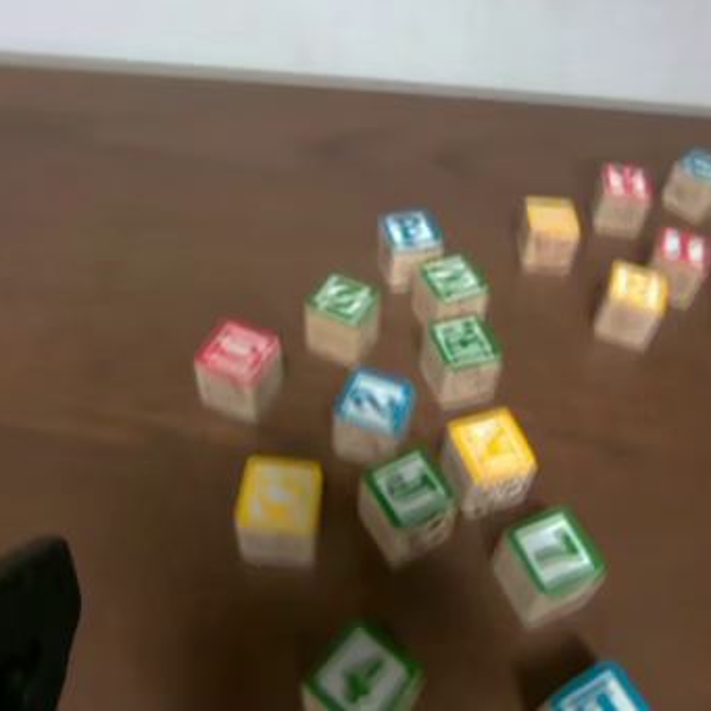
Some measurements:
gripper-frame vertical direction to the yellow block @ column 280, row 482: down
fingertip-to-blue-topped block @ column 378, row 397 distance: 21 centimeters
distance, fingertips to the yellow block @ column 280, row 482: 18 centimeters
